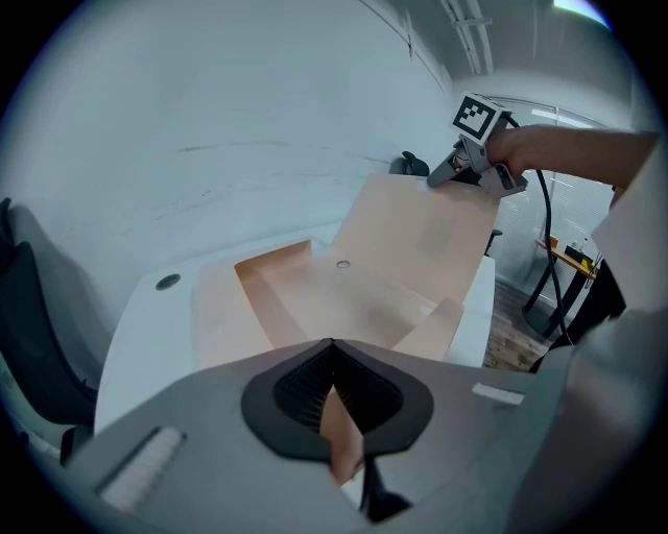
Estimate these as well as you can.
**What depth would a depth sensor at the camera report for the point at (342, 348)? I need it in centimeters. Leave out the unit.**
9.1

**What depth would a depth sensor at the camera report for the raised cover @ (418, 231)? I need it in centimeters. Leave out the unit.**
28.9

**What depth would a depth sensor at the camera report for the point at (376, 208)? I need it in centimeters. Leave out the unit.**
35.8

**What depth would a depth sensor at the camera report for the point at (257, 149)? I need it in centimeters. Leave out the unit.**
40.6

